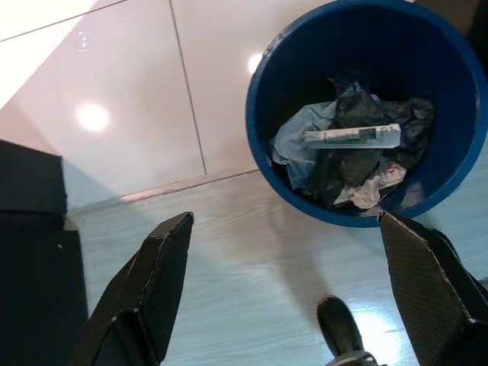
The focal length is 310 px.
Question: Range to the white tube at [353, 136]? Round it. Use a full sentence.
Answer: Relative to the camera, the white tube at [353, 136] sits at a depth of 0.45 meters.

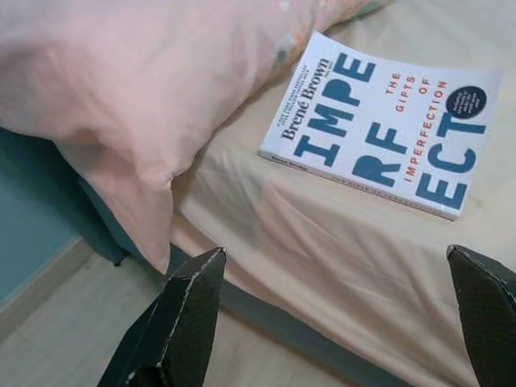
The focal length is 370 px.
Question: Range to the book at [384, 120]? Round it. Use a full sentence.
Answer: Relative to the camera, the book at [384, 120] sits at a depth of 0.36 meters.

